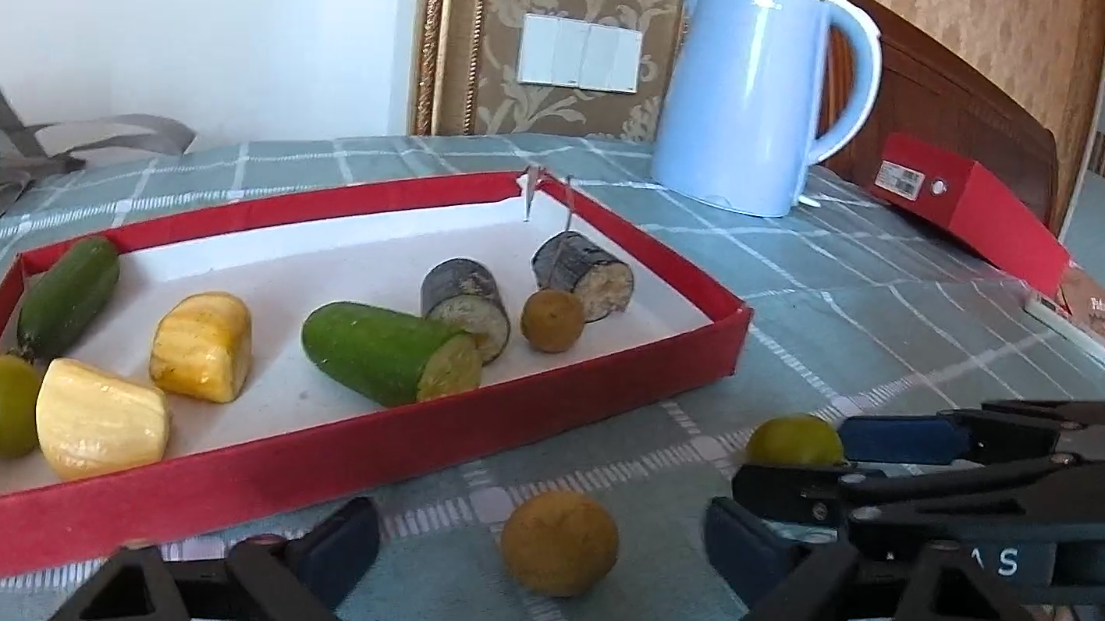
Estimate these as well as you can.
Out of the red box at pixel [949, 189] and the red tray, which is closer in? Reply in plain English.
That would be the red tray.
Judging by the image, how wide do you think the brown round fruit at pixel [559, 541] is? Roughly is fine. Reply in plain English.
About 3 centimetres.
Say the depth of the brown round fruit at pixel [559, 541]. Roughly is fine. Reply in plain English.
14 centimetres from the camera.
